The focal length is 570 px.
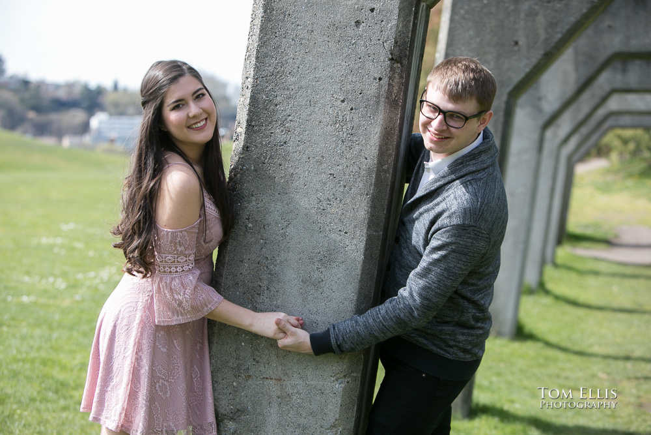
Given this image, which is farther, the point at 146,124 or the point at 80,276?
the point at 80,276

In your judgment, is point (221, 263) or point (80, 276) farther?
point (80, 276)

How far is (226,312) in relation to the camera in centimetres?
259

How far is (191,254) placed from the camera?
99.4 inches

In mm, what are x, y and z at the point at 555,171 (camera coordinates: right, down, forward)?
(4671, -938, 11523)

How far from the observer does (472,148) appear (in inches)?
99.2

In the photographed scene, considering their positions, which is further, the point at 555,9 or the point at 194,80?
the point at 555,9

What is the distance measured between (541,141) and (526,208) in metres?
0.93

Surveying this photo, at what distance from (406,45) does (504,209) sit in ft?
2.82

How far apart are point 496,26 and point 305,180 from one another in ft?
9.79

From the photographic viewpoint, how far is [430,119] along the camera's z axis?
2475 millimetres

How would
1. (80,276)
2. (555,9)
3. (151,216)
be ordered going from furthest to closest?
1. (80,276)
2. (555,9)
3. (151,216)

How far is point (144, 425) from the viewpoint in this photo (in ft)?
8.24

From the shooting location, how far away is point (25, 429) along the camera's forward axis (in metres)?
4.06

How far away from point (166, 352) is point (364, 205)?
3.71ft

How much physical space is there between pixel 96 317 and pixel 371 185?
5623 millimetres

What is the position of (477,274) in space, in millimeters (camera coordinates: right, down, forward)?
(669, 249, 2498)

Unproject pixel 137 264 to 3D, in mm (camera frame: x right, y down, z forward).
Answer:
(-808, 202, 2443)

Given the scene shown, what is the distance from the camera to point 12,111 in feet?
258

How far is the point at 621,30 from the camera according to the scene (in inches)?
267

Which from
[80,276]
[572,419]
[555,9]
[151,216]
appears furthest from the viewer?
[80,276]

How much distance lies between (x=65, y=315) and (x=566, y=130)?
30.6 feet

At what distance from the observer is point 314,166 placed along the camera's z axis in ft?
8.63
